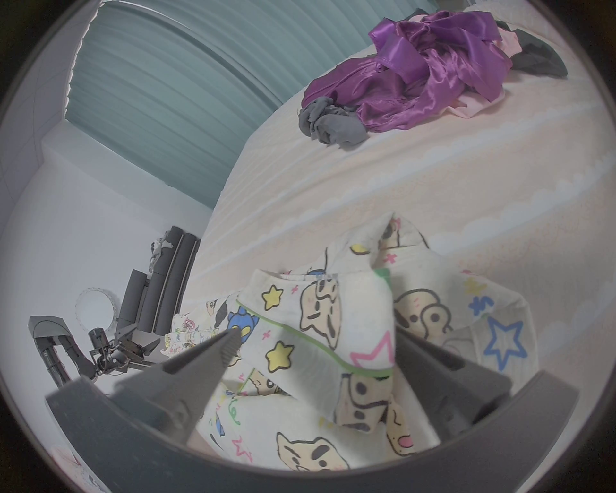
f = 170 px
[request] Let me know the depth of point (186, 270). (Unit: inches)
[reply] About 63.3 inches from the camera.
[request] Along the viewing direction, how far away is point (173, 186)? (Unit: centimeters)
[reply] The depth is 168.7 centimeters.
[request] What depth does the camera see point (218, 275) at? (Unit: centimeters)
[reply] Roughly 29.2 centimeters from the viewpoint.
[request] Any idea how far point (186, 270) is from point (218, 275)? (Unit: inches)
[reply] Close to 70.4 inches.
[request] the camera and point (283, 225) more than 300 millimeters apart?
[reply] no
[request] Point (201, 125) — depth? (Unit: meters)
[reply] 1.164 meters, roughly.
